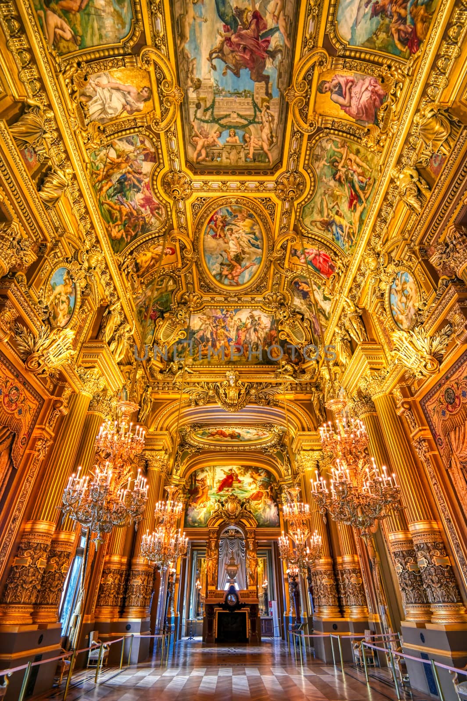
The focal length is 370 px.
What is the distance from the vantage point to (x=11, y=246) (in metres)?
6.06

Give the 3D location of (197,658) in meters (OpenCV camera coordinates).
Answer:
(-1.23, 10.51, 12.55)

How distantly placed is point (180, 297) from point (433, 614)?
11.7 meters

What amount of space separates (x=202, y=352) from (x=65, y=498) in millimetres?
10158

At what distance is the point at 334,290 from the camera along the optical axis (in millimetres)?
11750

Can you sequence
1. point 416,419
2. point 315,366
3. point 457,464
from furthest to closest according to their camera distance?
1. point 315,366
2. point 416,419
3. point 457,464

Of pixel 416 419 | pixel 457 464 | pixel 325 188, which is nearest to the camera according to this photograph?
pixel 457 464

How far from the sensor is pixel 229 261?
1341cm

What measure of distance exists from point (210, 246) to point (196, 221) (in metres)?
1.18

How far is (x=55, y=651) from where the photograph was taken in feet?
22.8

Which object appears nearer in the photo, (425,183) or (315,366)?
(425,183)

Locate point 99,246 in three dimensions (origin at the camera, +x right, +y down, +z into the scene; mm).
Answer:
(-3489, -2708, 9562)

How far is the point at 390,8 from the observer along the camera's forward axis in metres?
6.76

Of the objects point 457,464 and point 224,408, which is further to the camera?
point 224,408

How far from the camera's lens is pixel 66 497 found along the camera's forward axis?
6434 millimetres

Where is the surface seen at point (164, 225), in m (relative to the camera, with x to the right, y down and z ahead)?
(-2.16, -3.91, 11.48)

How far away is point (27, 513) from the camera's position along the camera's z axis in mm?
7191

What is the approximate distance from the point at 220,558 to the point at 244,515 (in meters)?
3.44

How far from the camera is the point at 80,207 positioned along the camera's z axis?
8477 mm

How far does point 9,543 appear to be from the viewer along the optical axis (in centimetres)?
662

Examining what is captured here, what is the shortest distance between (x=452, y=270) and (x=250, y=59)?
6.57 meters

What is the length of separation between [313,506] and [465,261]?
1040 cm

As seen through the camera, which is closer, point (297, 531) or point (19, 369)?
point (19, 369)
